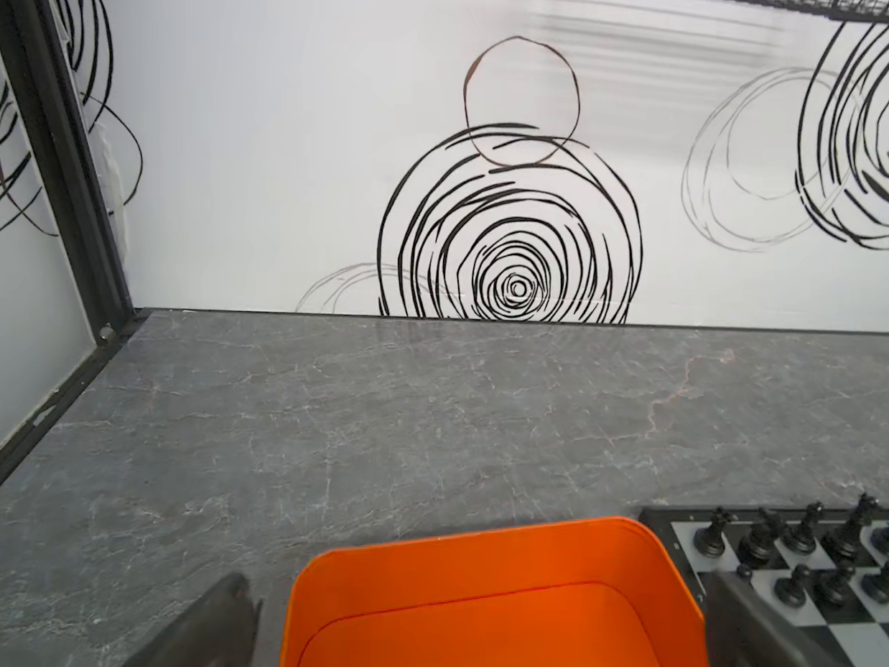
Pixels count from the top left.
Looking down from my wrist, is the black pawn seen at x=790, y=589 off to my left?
nope
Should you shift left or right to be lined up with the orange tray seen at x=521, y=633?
I'm going with right.
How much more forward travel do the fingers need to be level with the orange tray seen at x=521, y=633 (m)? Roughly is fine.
The orange tray seen at x=521, y=633: 0.10 metres.
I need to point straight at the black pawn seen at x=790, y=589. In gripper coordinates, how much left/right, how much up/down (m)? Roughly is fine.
The gripper should go 0.18 metres right and 0.16 metres down.
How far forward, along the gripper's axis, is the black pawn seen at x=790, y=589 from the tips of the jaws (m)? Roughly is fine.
About 0.12 metres.
